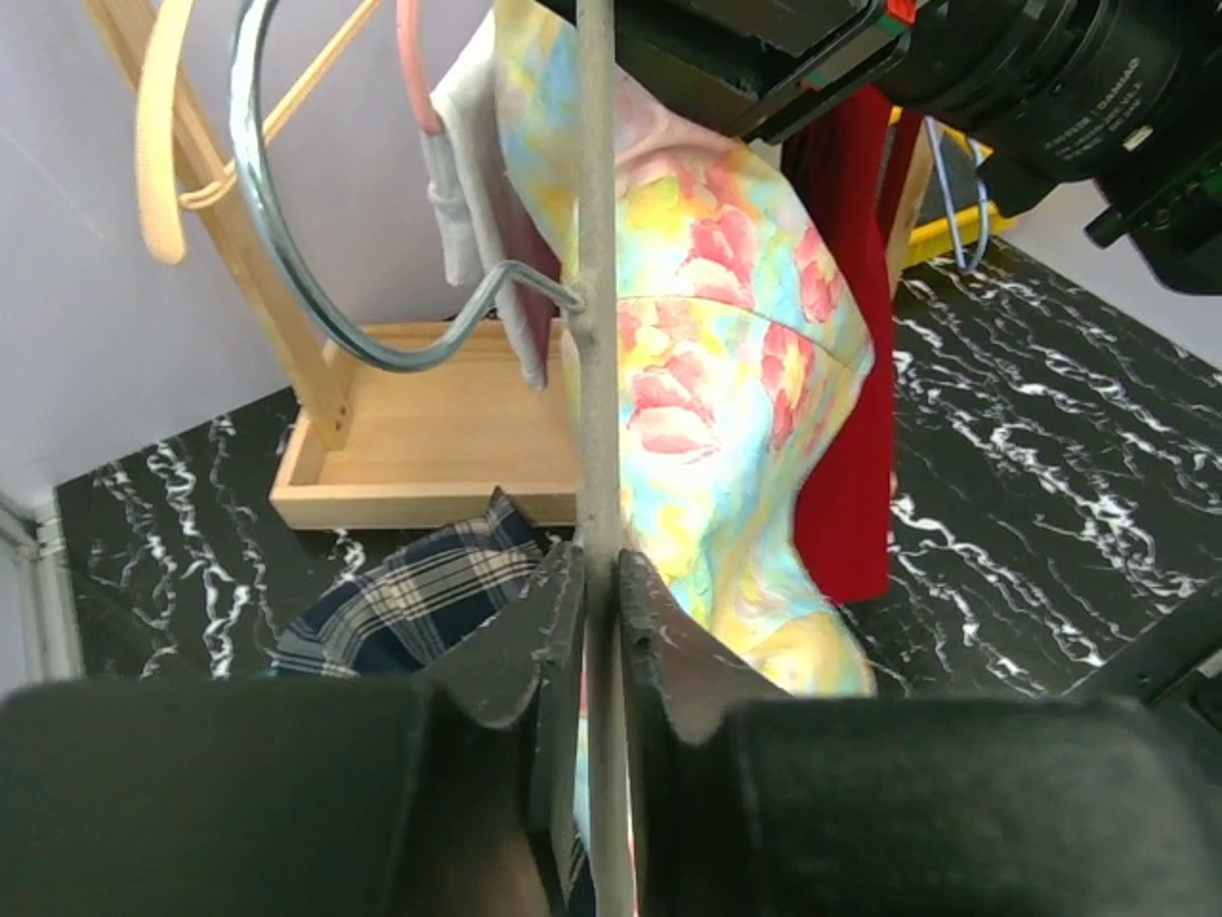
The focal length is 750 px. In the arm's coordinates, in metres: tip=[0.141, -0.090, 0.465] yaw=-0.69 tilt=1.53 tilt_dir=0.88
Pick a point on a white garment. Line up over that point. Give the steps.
White garment: pixel (478, 209)
Spot straight below the gripper: (604, 561)
Gap right in the image ≈ -0.078 m
Gap up in the image ≈ 0.277 m
Image right, in the arm's axes = (cos(yaw), sin(yaw)) = (cos(-0.69), sin(-0.69)) = (0.771, -0.637)
Image up, in the arm's axes = (-sin(yaw), cos(yaw)) = (0.637, 0.771)
Move = gap right × image right + gap up × image up = -0.078 × (0.771, -0.637) + 0.277 × (0.637, 0.771) = (0.116, 0.263) m
New position = tip + move = (0.141, -0.090) + (0.116, 0.263) = (0.257, 0.173) m
Length of the move = √(0.116² + 0.263²) = 0.287 m
Lined up already (within 0.02 m)? 0.287 ≥ 0.02, so no
